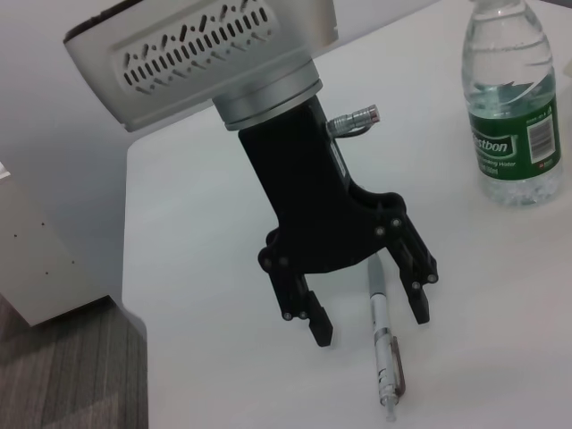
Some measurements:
Could you check which is nearer to the camera, the pen at pixel (383, 343) or point (444, 48)? Tell me briefly.
The pen at pixel (383, 343), by the look of it.

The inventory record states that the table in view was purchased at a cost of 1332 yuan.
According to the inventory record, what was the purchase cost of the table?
1332 yuan

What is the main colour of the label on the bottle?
Green

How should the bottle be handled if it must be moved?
Grip gently and keep upright

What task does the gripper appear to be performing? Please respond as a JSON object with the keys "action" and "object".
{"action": "reaching to grasp", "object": "pen"}

